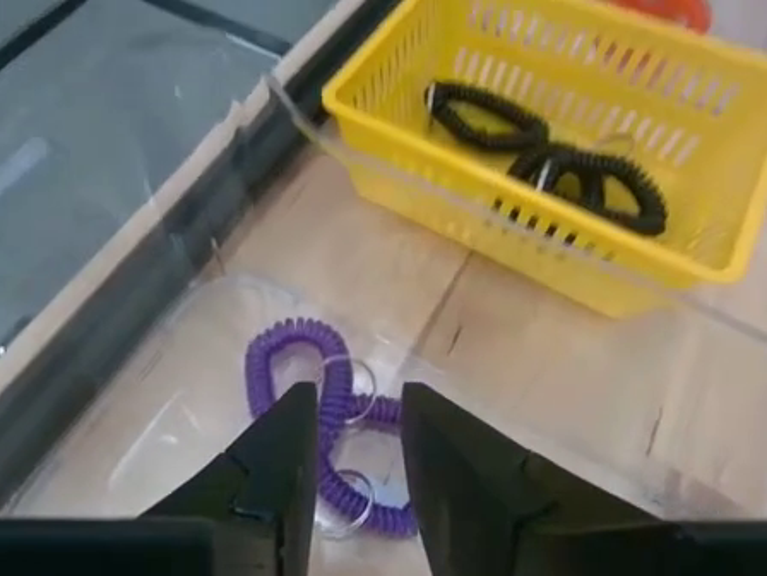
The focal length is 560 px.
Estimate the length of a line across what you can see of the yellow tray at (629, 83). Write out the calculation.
True size ≈ 15.3 cm
Edge pixels: (346, 65), (763, 212)
Size in pixels = √((763 - 346)² + (212 - 65)²) = 442 px
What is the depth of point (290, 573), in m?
0.067
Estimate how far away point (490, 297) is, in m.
0.232
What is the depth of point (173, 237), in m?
0.231
